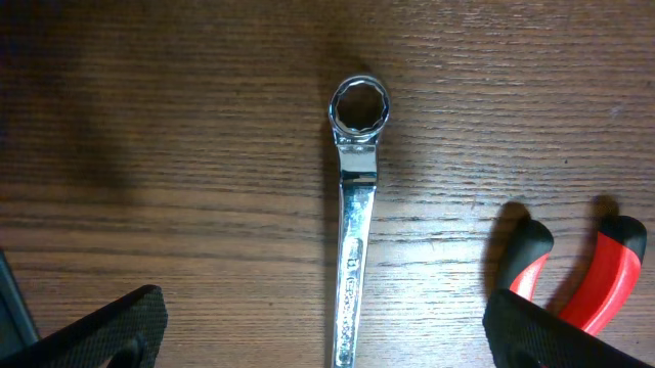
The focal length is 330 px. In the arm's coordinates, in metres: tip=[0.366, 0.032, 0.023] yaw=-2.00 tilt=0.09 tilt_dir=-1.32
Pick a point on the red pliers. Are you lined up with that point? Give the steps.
Red pliers: at (597, 302)
Where the gripper would land: (318, 243)
Error right in the image ≈ 0.111 m
Error up in the image ≈ -0.024 m
Image right, in the arm's axes = (cos(yaw), sin(yaw)) = (cos(-2.00), sin(-2.00)) = (-0.416, -0.909)
Image up, in the arm's axes = (-sin(yaw), cos(yaw)) = (0.909, -0.416)
Move = error right × image right + error up × image up = 0.111 × (-0.416, -0.909) + (-0.024) × (0.909, -0.416) = (-0.068, -0.091) m
New position = tip + move = (0.366, 0.032) + (-0.068, -0.091) = (0.298, -0.059) m
Distance to move = √((-0.068)² + (-0.091)²) = 0.114 m
Lined up (within 0.02 m)? 0.114 ≥ 0.02, so no
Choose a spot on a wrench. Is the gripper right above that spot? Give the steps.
Wrench: at (355, 132)
Where the gripper would land: (318, 243)
Error right in the image ≈ 0.011 m
Error up in the image ≈ 0.045 m
Image right, in the arm's axes = (cos(yaw), sin(yaw)) = (cos(-2.00), sin(-2.00)) = (-0.416, -0.909)
Image up, in the arm's axes = (-sin(yaw), cos(yaw)) = (0.909, -0.416)
Move = error right × image right + error up × image up = 0.011 × (-0.416, -0.909) + 0.045 × (0.909, -0.416) = (0.036, -0.029) m
New position = tip + move = (0.366, 0.032) + (0.036, -0.029) = (0.402, 0.003) m
Distance to move = √(0.036² + (-0.029)²) = 0.046 m
Lined up (within 0.02 m)? 0.046 ≥ 0.02, so no
